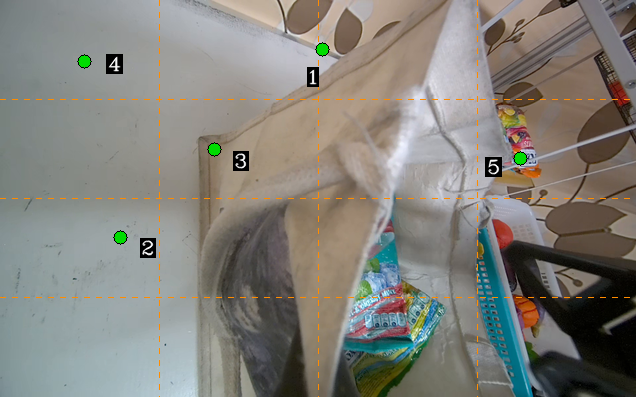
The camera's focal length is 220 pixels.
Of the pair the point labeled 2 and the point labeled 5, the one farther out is the point labeled 5.
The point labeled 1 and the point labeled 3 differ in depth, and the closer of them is the point labeled 3.
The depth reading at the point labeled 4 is 28.0 cm.
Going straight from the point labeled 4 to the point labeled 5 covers 72.1 cm.
